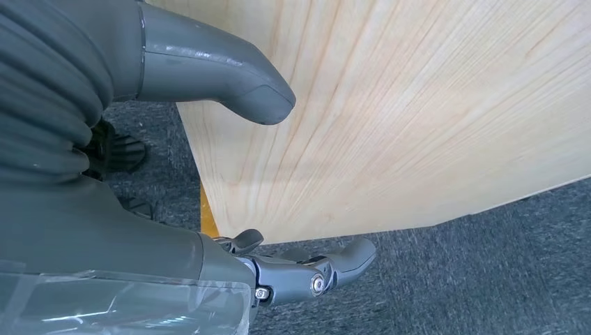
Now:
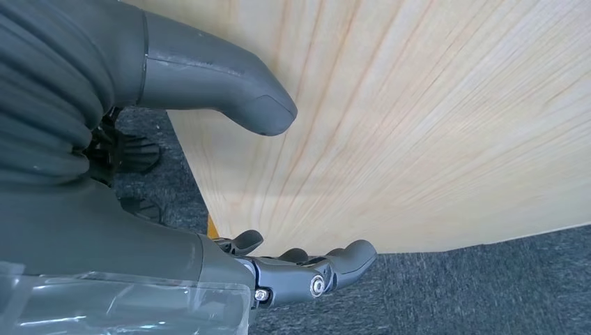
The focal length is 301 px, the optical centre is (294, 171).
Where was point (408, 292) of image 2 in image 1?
[402, 267]
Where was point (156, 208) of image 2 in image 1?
[147, 205]
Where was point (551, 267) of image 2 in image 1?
[533, 232]
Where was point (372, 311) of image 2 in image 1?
[369, 288]
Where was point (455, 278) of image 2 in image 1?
[445, 250]
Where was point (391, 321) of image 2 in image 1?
[388, 296]
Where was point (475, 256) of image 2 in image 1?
[463, 228]
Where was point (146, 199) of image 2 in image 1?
[135, 197]
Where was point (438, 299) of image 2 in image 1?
[430, 271]
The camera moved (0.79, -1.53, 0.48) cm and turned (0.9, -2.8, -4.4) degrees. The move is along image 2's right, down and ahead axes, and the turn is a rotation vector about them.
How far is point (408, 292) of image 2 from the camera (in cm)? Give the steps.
Same point in image 1: (402, 267)
Lens distortion: small
Without the rotation = (402, 267) rotated by (-0.9, 2.8, 4.4) degrees = (411, 283)
Disparity in y = 283 − 292 = -9 px, too small to triangulate
Depth by eye ≈ 55.6 cm
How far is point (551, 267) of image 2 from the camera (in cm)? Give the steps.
Same point in image 1: (533, 232)
Lens distortion: small
Without the rotation = (533, 232) rotated by (-0.9, 2.8, 4.4) degrees = (553, 259)
Disparity in y = 259 − 267 = -8 px, too small to triangulate
Depth by eye ≈ 61.1 cm
